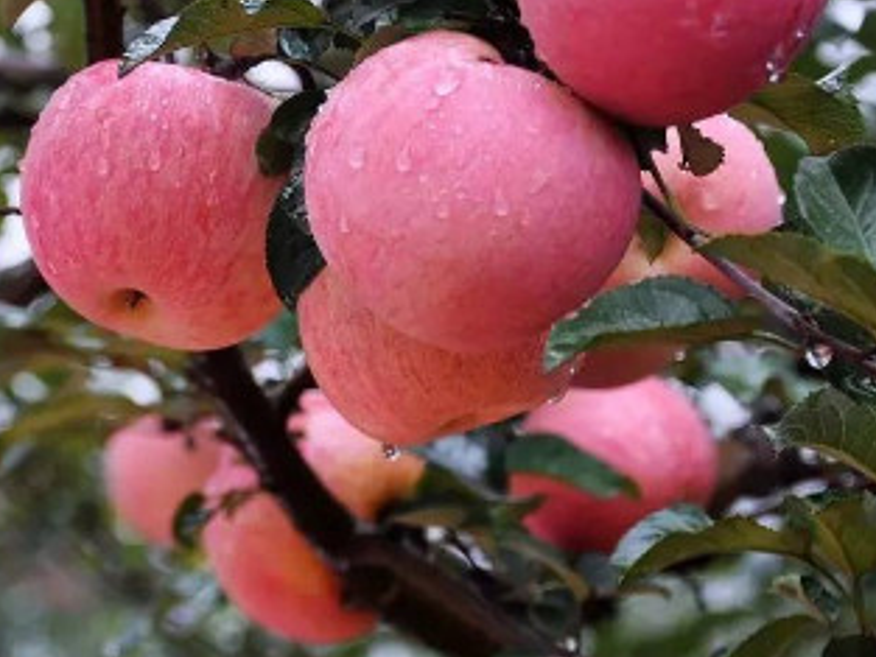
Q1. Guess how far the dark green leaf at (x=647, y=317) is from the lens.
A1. 680 mm

